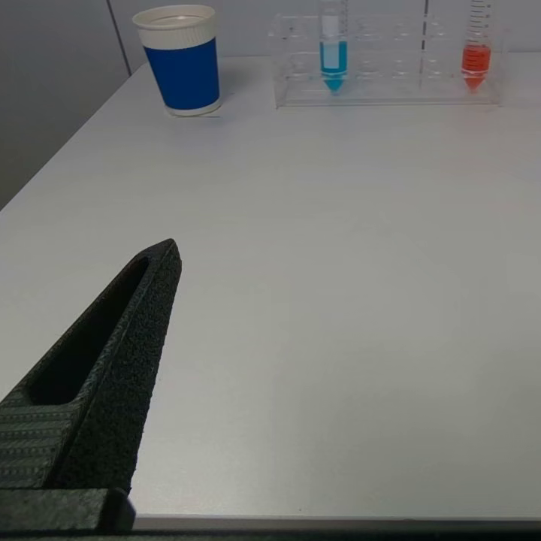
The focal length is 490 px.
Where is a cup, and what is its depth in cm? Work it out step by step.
Pixel: (178, 27)
Opposite edges: (149, 62), (217, 58)
Size in pixels = sqrt((217 - 149)^2 + (62 - 58)^2) = 68 px
Physical size ≈ 6.5 cm
Depth = focal length * physical size / size in pixels = 490 * 6.5 / 68 = 46.8 cm
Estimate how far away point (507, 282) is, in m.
0.310
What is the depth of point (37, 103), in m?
0.748
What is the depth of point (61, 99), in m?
0.742
